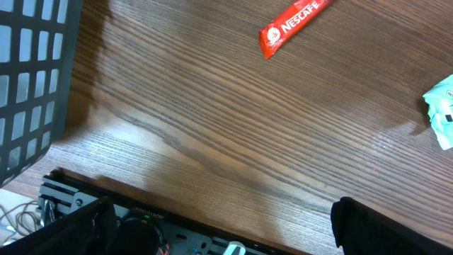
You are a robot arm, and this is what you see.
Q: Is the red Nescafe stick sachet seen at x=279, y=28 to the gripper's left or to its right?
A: For the red Nescafe stick sachet seen at x=279, y=28, it's right.
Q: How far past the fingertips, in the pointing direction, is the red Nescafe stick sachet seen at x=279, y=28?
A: About 8.7 inches.
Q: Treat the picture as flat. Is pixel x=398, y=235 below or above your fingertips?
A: Pixel x=398, y=235 appears below the fingertips in the picture.
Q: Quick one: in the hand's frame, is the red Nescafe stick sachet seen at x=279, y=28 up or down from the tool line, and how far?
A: The gripper's vertical error to the red Nescafe stick sachet seen at x=279, y=28, expressed in its own frame, is 2.3 inches up.
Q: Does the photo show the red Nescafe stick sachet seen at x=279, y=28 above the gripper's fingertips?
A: Yes.
